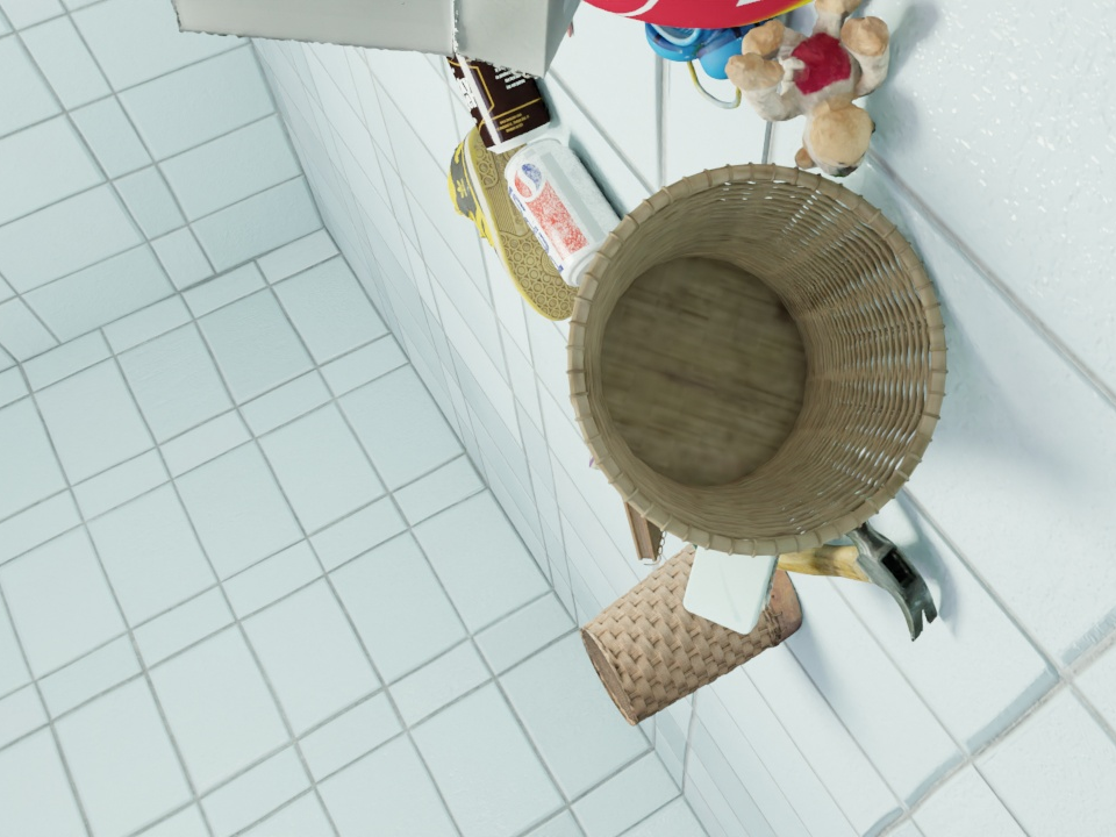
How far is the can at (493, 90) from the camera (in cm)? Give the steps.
Edge pixels: (456, 10), (519, 144)
Real size: about 14.7 cm
Size in pixels = sqrt((519 - 456)^2 + (144 - 10)^2) = 148 px
Focal length: about 1070 px
Depth = focal length * real size / size in pixels = 1070 * 14.7 / 148 = 106.3 cm
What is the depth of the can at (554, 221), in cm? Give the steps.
Edge pixels: (521, 148), (592, 259)
Real size: about 13.0 cm
Size in pixels = sqrt((592 - 521)^2 + (259 - 148)^2) = 132 px
Depth = focal length * real size / size in pixels = 1070 * 13.0 / 132 = 105.4 cm
